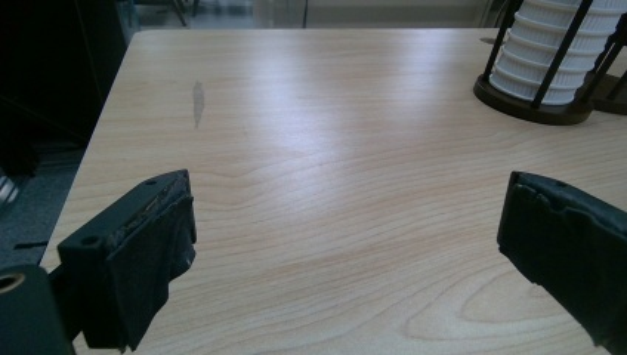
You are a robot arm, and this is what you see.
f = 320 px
> nearer the camera? pixel (383,46) or pixel (408,18)
Pixel (383,46).
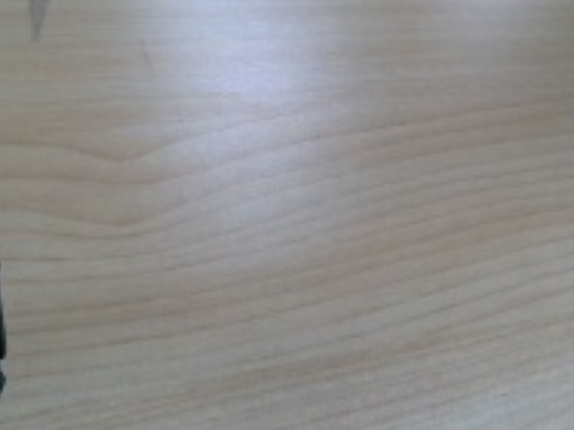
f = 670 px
> nearer the camera? pixel (351,277) or pixel (188,96)
Pixel (351,277).
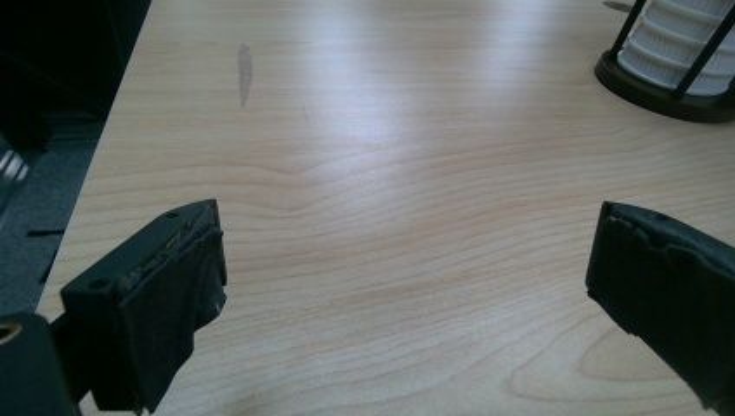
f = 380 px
> nearer the camera? pixel (383,92) or pixel (538,305)
Pixel (538,305).
